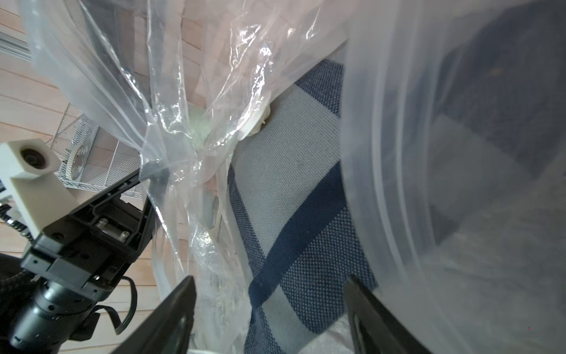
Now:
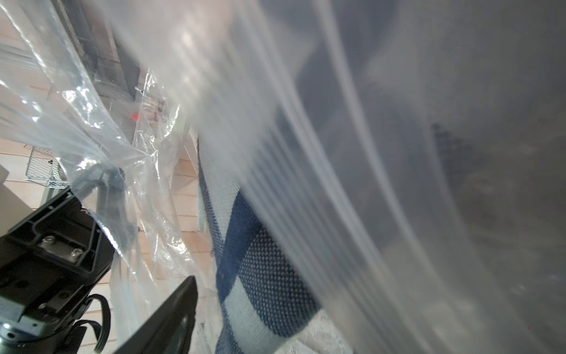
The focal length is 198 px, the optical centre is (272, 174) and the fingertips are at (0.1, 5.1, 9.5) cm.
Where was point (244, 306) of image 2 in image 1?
[283, 308]
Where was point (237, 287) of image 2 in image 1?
[277, 293]
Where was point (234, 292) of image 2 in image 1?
[274, 297]
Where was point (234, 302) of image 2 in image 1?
[273, 305]
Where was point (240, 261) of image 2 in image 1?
[284, 273]
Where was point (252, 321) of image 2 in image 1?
[291, 320]
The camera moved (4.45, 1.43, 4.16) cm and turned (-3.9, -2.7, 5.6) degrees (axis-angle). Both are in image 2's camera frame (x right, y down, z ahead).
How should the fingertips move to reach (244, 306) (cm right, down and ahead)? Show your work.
Match in image 1: (283, 308)
Lens distortion: small
With the camera's turn undone = (283, 308) rotated by (3.9, 2.7, -5.6) degrees = (304, 288)
Parallax in x = 304 - 244 = 60 px
Pixels from centre = 304 - 272 = 32 px
Depth = (focal length * move right - pixels from centre * move ahead) / parallax = (198 * 4.45 - 32 * 4.16) / 60 = (881.1 - 133.12) / 60 = 747.98 / 60 = 12.5 cm
Right of the camera: about -1.8 cm
Down from the camera: about 7.7 cm
From the fingertips = (right, down, depth) - fingertips = (-1.8, 7.7, 12.5) - (0.1, 5.1, 9.5) = (-1.9, 2.6, 3.0) cm
Between the fingers? no
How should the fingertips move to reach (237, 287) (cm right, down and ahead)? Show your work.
Match in image 1: (277, 293)
Lens distortion: small
With the camera's turn undone = (277, 293) rotated by (3.9, 2.7, -5.6) degrees = (297, 274)
Parallax in x = 297 - 237 = 60 px
Pixels from centre = 297 - 272 = 25 px
Depth = (focal length * move right - pixels from centre * move ahead) / parallax = (198 * 4.45 - 25 * 4.16) / 60 = (881.1 - 104) / 60 = 777.1 / 60 = 13.0 cm
Right of the camera: about -2.3 cm
Down from the camera: about 6.9 cm
From the fingertips = (right, down, depth) - fingertips = (-2.3, 6.9, 13.0) - (0.1, 5.1, 9.5) = (-2.4, 1.8, 3.5) cm
Between the fingers? no
